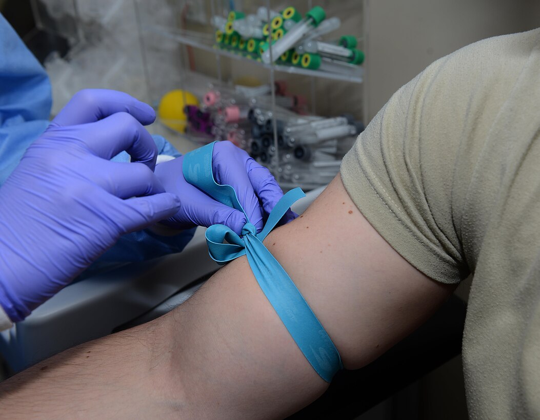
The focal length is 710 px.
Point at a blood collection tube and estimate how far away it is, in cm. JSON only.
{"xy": [294, 34], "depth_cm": 81.8}
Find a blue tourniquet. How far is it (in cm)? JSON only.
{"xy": [263, 263], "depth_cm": 47.4}
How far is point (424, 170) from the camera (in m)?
0.441
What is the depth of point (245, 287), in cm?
47.1
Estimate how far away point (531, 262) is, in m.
0.405
